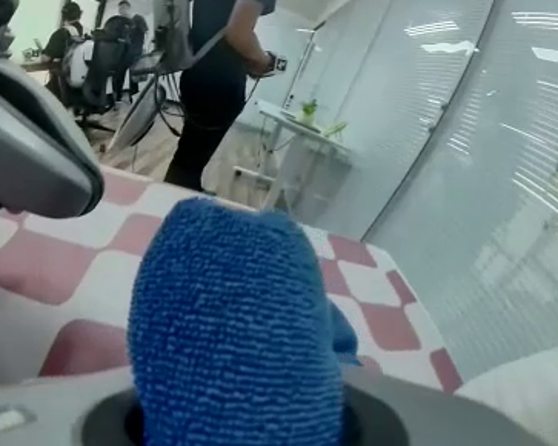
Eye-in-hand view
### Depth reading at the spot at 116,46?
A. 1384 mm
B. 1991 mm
A

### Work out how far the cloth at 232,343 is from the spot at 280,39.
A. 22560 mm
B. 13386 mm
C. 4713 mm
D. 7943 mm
C

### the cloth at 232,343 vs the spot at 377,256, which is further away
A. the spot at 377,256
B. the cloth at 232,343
A

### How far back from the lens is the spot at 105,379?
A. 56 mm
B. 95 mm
A

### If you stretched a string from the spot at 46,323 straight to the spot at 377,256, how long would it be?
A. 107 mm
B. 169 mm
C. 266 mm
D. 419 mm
D

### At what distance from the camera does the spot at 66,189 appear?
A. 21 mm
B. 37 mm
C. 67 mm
C

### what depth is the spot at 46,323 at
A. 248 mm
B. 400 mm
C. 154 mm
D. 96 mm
D

